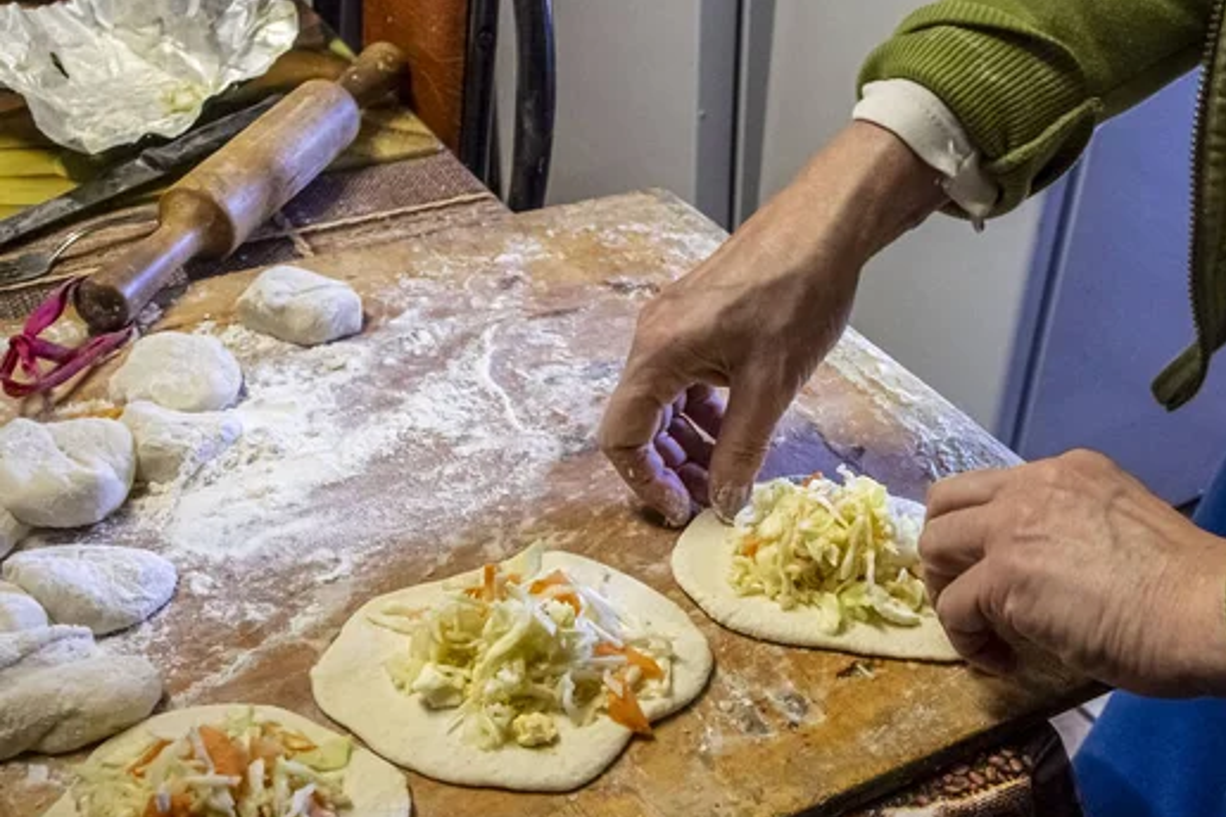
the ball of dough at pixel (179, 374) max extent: 58mm.
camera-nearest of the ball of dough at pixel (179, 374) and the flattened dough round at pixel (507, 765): The flattened dough round.
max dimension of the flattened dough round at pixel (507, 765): 148mm.
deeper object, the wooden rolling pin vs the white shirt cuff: The wooden rolling pin.
